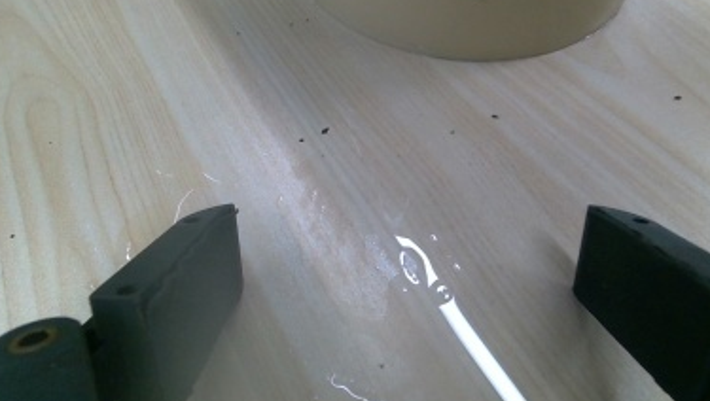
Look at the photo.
The depth at pixel (x=40, y=182) is 12 cm.
Of the two, pixel (x=506, y=322) and pixel (x=553, y=156), the farther is pixel (x=553, y=156).
As far as I can tell, pixel (x=462, y=246) is 10 cm from the camera.
Comparing pixel (x=370, y=326) with pixel (x=430, y=57), the nearer to the camera is pixel (x=370, y=326).
Pixel (x=430, y=57) and pixel (x=40, y=182) sit about 12 cm from each other.
